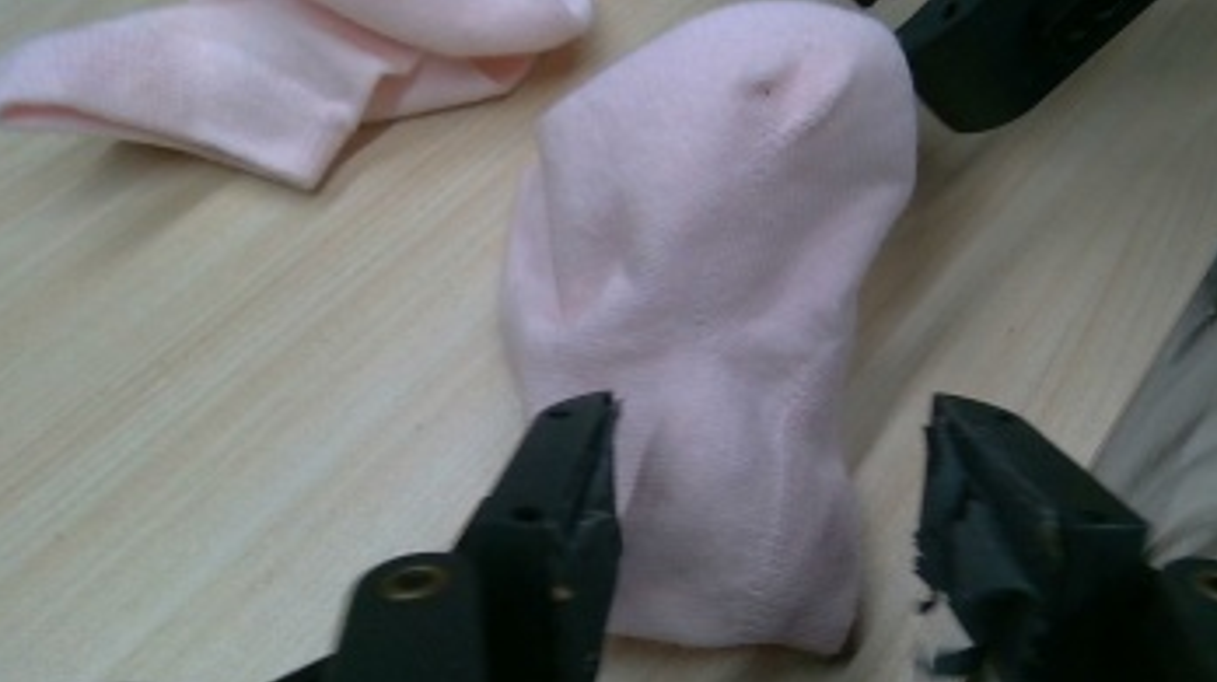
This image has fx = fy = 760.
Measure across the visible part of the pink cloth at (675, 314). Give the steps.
True size ≈ 5.8 cm
Edges: (506, 292), (852, 338)
Size in pixels = √((852 - 506)² + (338 - 292)²) = 349 px
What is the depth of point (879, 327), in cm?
14.8
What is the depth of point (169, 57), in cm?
15.6
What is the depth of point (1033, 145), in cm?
17.0
